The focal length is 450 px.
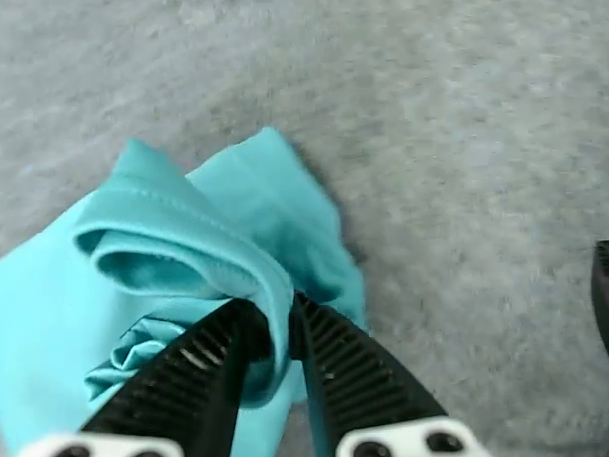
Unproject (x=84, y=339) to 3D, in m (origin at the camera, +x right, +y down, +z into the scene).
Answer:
(-0.092, 0.046, 0.189)

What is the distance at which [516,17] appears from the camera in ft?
0.847

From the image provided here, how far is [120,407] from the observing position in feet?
0.272

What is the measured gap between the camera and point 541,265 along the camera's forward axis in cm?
24.2

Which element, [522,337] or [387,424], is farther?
[522,337]

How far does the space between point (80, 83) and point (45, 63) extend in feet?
0.071

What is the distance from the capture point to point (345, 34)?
0.249 metres

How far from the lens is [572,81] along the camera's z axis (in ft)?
0.844

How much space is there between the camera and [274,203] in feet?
0.657

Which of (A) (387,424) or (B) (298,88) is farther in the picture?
(B) (298,88)

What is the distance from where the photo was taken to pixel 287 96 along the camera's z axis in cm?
24.2

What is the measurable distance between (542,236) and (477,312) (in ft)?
0.177

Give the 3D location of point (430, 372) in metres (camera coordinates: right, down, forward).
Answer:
(0.063, 0.072, 0.229)

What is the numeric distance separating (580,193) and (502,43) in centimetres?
9.2

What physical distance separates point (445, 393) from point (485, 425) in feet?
0.081

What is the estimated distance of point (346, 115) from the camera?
0.797 feet

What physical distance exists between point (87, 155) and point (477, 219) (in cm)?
20.4

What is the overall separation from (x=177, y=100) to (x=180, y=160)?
3.2 cm

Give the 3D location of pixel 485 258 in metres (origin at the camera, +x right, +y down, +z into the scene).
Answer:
(0.094, 0.016, 0.239)

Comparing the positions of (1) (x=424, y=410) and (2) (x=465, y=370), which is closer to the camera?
(1) (x=424, y=410)

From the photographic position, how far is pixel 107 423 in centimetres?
7.9
